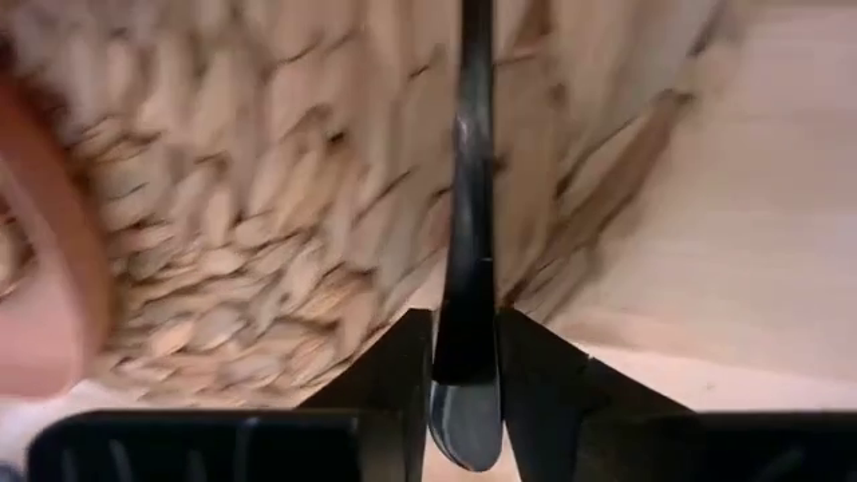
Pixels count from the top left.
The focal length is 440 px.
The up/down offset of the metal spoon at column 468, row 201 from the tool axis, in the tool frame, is 3.0 cm up.
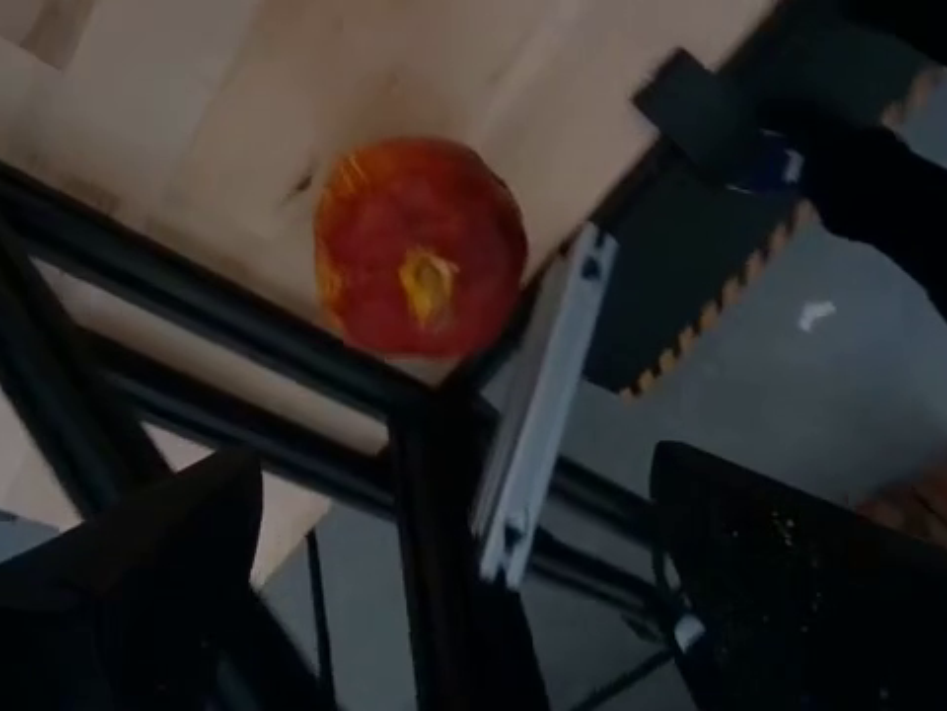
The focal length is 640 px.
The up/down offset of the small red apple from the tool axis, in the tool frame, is 2.3 cm up.
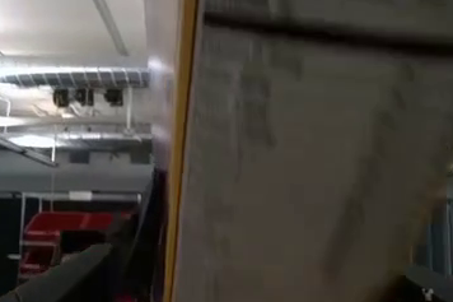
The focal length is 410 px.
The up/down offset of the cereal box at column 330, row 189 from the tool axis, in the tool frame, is 3.2 cm up.
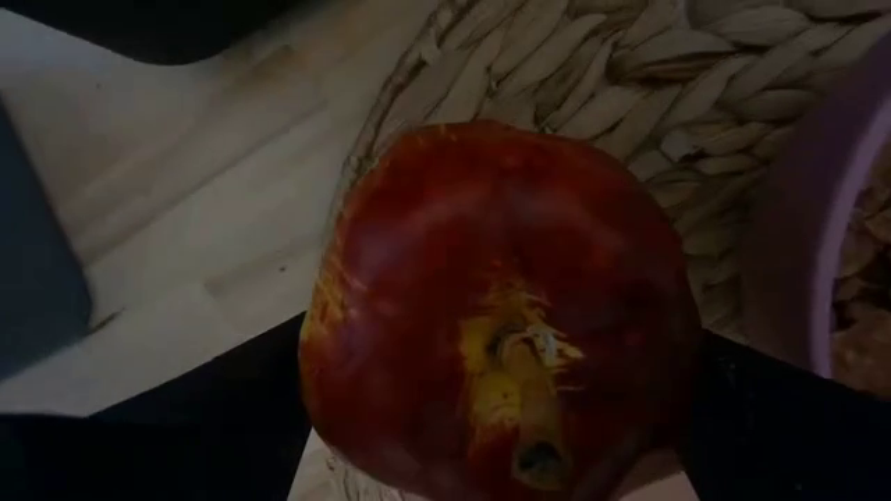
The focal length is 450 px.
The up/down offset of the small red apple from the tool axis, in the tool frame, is 2.4 cm up.
